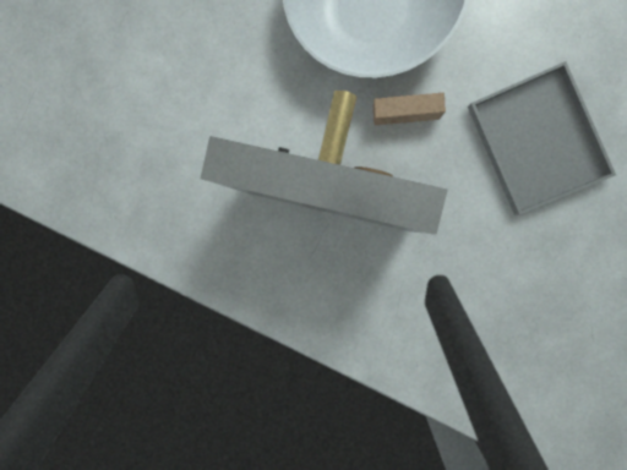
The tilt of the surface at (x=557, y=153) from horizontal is 0°.
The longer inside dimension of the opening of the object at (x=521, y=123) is 10.9 cm.
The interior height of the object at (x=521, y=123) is 1.0 cm.
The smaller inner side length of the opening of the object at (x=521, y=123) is 8.5 cm.
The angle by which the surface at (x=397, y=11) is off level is 0°.
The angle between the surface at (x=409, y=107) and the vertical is 90°.
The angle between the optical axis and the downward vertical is 6°.
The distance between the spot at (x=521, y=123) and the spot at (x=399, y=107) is 12.0 cm.
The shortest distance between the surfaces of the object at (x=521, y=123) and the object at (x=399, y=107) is 2.7 cm.
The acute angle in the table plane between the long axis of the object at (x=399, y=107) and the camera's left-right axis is 4°.
